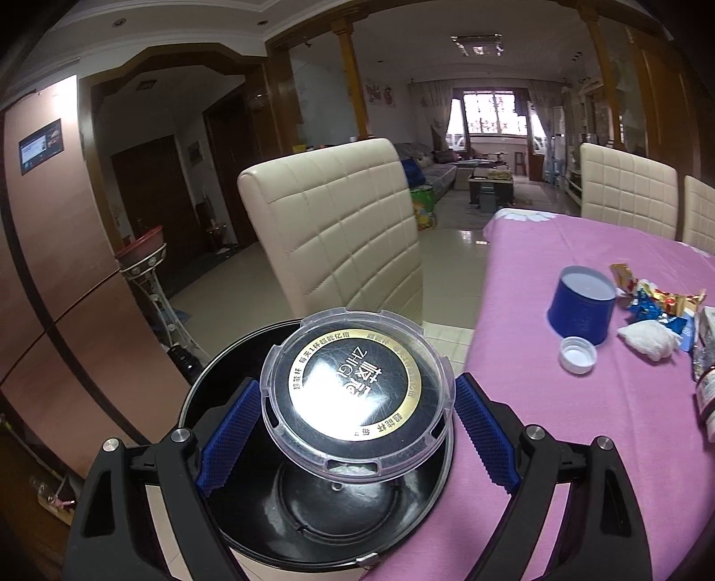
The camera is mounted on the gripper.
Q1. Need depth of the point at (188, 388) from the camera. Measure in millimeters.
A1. 1119 millimeters

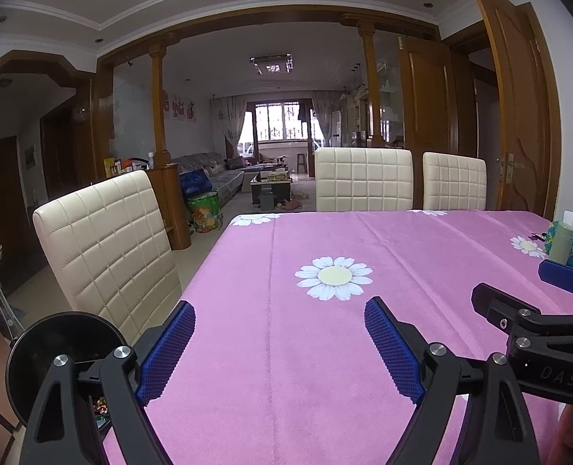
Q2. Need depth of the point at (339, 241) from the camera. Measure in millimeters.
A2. 539 millimeters

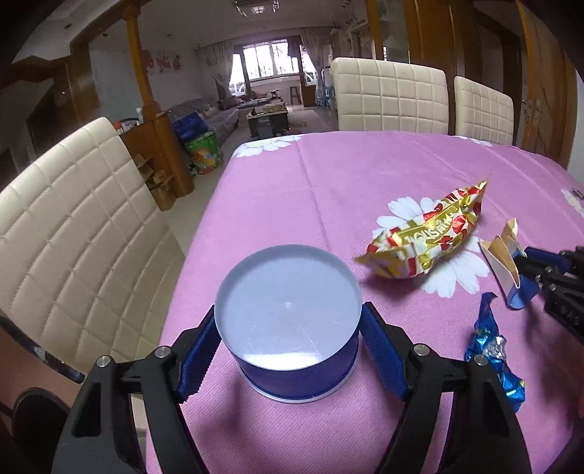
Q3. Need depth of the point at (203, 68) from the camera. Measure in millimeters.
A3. 3757 millimeters

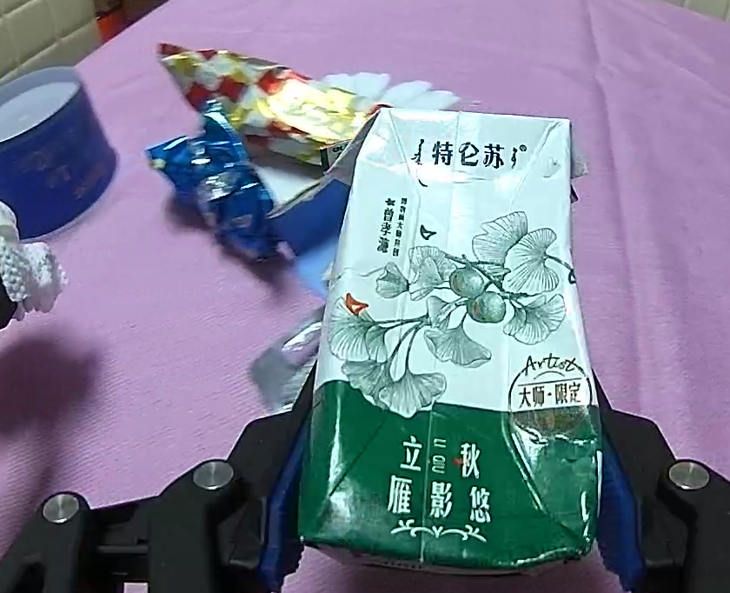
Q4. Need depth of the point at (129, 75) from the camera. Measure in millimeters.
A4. 323 millimeters

